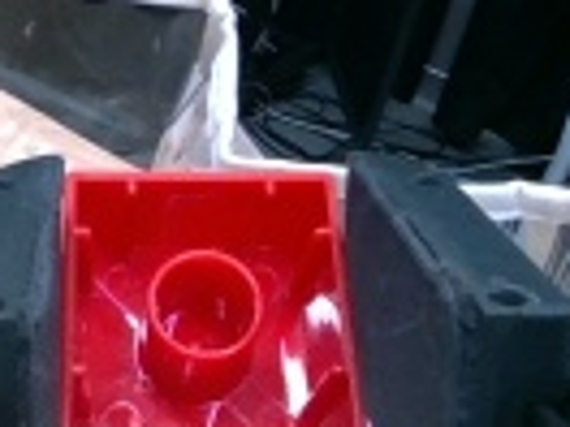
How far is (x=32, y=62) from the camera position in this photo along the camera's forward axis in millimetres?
326

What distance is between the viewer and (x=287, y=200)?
0.112 m

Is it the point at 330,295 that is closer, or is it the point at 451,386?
the point at 451,386

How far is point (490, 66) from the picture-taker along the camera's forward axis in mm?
2143

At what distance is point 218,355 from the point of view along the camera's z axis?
9.7cm

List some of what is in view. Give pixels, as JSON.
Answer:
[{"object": "red brick", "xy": [209, 329]}]

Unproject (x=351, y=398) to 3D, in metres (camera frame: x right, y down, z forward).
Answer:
(0.006, 0.019, 0.100)

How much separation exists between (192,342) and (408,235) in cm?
3.4

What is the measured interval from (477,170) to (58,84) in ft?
6.198

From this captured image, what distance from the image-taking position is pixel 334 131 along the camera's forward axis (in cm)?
214.9

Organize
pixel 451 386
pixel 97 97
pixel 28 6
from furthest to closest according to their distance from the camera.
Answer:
1. pixel 97 97
2. pixel 28 6
3. pixel 451 386

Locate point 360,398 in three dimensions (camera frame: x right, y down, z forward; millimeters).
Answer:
(7, 19, 99)

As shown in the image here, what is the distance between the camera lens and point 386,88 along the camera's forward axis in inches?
69.36

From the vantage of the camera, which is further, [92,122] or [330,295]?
[92,122]

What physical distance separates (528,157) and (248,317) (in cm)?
216.9

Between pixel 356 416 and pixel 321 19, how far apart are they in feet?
6.862

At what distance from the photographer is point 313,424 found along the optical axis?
10.2 cm

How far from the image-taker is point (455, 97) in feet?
7.283
